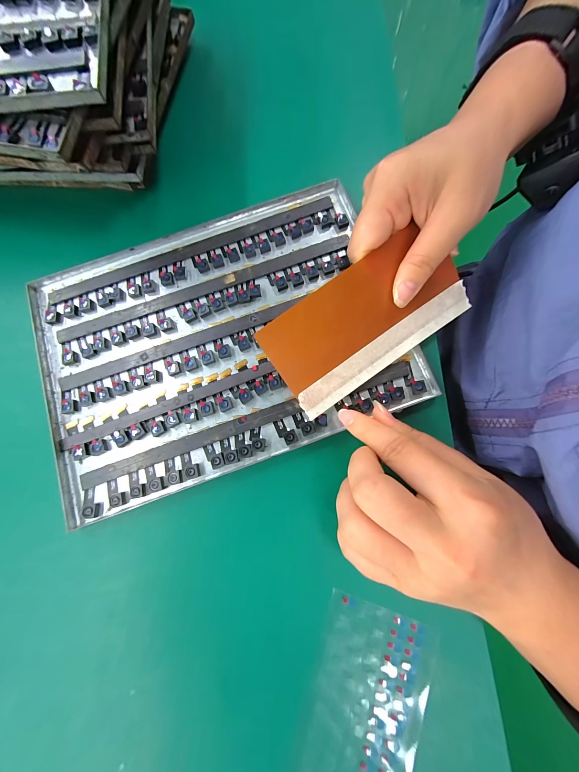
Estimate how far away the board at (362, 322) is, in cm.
16.8
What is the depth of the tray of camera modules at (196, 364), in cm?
19.1
